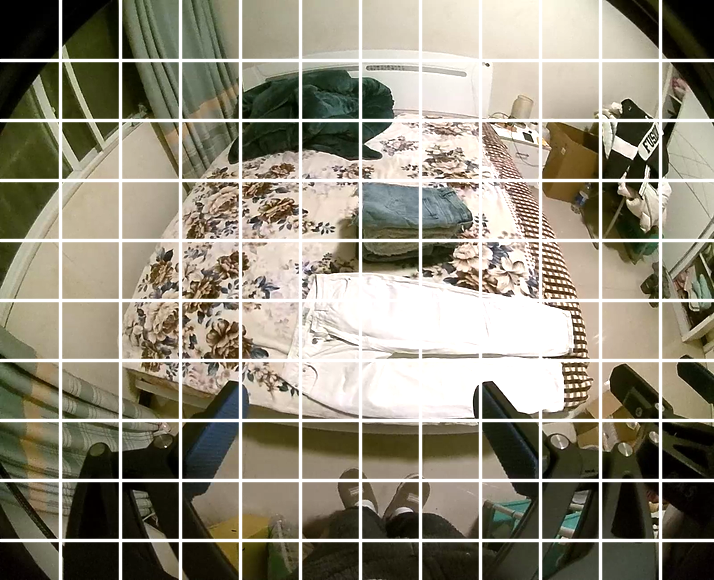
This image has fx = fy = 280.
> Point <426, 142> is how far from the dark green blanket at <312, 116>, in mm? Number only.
628
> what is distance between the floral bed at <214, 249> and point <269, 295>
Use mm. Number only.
356
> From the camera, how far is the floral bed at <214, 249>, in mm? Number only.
952
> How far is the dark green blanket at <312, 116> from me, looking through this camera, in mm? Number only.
1122
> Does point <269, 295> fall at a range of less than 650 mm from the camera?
No
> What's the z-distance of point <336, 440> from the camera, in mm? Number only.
1037
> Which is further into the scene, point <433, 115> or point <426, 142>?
point <433, 115>
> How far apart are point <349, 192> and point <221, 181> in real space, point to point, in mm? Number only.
707
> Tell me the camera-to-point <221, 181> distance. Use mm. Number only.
1180
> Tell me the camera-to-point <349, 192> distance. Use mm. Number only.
1058
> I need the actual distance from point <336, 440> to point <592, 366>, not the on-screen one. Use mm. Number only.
1437
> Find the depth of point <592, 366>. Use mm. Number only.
1116
